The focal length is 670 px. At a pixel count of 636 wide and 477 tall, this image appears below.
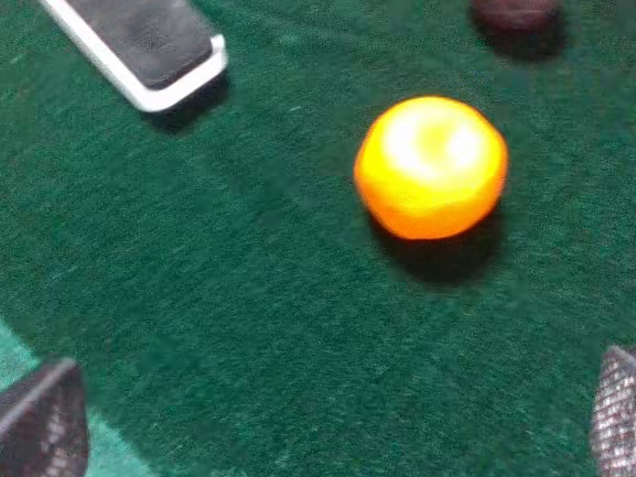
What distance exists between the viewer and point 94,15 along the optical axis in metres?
0.397

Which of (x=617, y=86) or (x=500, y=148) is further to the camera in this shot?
(x=617, y=86)

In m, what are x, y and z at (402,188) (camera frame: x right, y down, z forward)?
(0.043, -0.025, 0.336)

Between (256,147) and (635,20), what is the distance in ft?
0.865

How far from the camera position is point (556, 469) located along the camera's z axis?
1.099 ft

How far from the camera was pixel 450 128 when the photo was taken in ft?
1.125

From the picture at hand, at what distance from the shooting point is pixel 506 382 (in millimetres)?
350

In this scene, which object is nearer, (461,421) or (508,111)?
(461,421)

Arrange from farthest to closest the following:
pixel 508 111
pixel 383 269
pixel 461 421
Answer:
pixel 508 111 > pixel 383 269 > pixel 461 421

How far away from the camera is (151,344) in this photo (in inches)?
13.91

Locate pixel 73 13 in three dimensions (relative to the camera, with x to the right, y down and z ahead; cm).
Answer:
(-14.4, -13.3, 39.8)

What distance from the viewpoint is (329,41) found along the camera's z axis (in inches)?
16.93

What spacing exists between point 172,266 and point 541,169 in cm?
22.2

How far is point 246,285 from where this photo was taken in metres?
0.367

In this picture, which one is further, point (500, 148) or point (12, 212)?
point (12, 212)

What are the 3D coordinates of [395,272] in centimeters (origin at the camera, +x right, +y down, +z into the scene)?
(4.3, 1.9, 37.2)

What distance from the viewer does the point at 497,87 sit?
1.377ft

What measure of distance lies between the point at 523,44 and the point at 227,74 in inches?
7.47

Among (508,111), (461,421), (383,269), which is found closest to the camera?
(461,421)

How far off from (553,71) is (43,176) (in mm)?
316

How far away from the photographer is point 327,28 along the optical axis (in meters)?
0.434

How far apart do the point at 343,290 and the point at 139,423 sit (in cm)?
12.4

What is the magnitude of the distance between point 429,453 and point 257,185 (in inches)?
6.81
